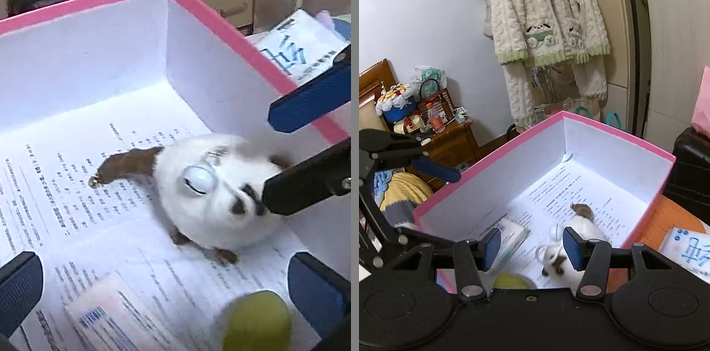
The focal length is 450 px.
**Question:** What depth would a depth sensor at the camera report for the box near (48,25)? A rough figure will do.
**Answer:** 31 centimetres.

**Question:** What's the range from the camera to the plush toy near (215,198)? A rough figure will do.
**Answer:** 26 centimetres.

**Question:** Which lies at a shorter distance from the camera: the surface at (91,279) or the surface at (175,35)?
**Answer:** The surface at (91,279).

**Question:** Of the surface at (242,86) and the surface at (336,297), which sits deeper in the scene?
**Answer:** The surface at (242,86).

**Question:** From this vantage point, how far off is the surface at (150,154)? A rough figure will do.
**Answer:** 31 centimetres.

